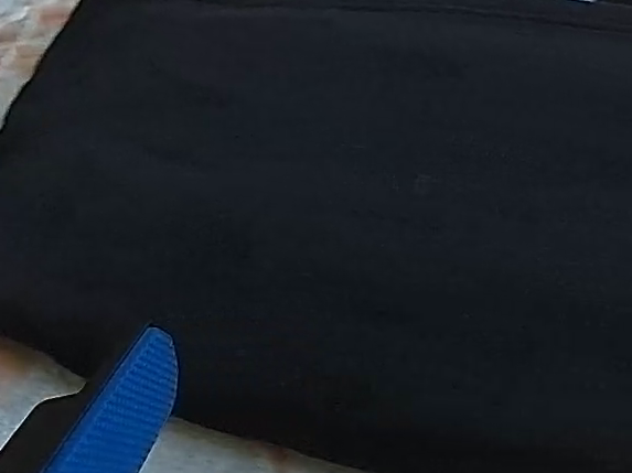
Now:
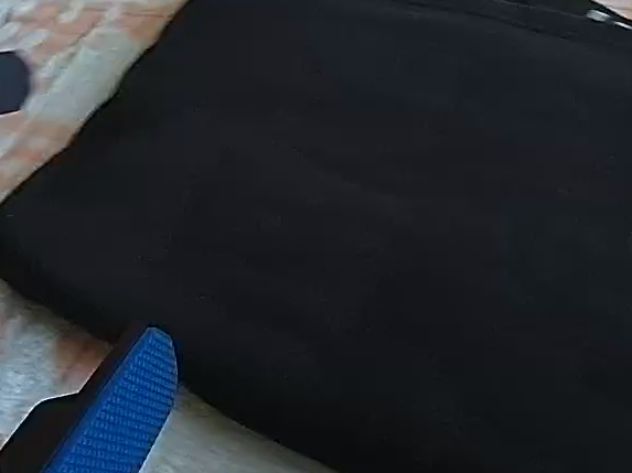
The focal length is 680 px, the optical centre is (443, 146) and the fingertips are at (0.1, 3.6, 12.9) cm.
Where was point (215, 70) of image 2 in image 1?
[78, 91]
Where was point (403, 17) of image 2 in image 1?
[236, 17]
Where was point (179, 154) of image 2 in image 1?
[47, 168]
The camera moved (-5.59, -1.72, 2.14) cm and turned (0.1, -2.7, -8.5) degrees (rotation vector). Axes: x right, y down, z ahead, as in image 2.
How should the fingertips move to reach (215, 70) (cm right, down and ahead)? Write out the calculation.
In image 1: (78, 91)
Lens distortion: too large to triangulate
Depth ~ 26.9 cm
Right of the camera ~ -9.4 cm
Down from the camera ~ -3.2 cm
Offset = (right, down, depth) - fingertips = (-9.4, -3.2, 26.9) - (0.1, 3.6, 12.9) = (-9.5, -6.8, 14.0) cm
Between the fingers? no
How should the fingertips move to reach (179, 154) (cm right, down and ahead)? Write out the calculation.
In image 1: (47, 168)
Lens distortion: too large to triangulate
Depth ~ 23.5 cm
Right of the camera ~ -9.6 cm
Down from the camera ~ 0.3 cm
Offset = (right, down, depth) - fingertips = (-9.6, 0.3, 23.5) - (0.1, 3.6, 12.9) = (-9.7, -3.3, 10.6) cm
Between the fingers? no
